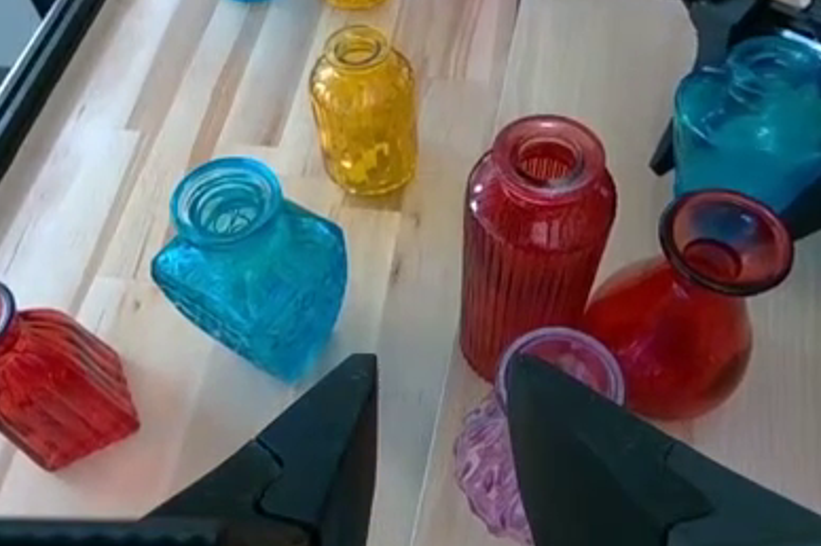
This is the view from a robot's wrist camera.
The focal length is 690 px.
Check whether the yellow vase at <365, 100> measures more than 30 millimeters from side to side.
yes

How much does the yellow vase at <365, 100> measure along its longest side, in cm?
10.0 centimeters

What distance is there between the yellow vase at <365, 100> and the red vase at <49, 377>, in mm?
208 millimeters

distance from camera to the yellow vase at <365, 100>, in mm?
372 millimeters

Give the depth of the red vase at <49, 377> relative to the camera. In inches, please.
12.1 inches

